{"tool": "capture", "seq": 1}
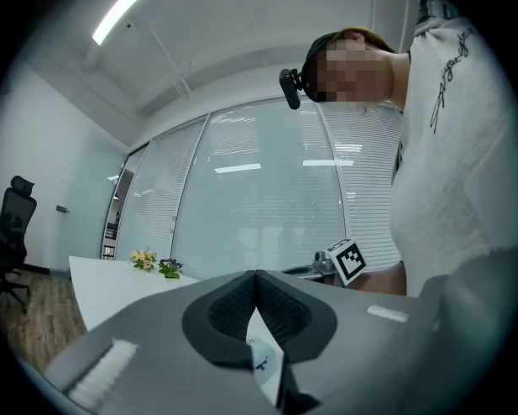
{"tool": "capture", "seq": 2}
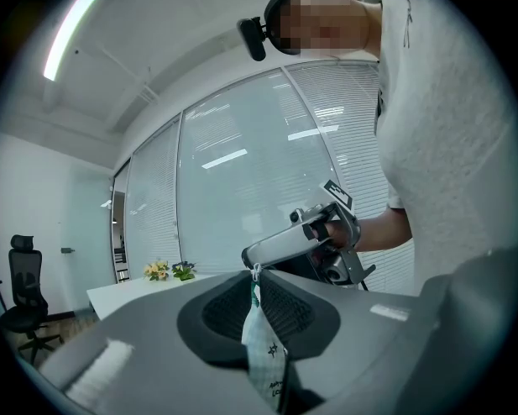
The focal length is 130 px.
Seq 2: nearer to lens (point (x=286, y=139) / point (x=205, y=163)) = point (x=286, y=139)
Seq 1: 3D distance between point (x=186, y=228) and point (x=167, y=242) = 8.3 inches
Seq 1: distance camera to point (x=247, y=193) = 30.3 inches
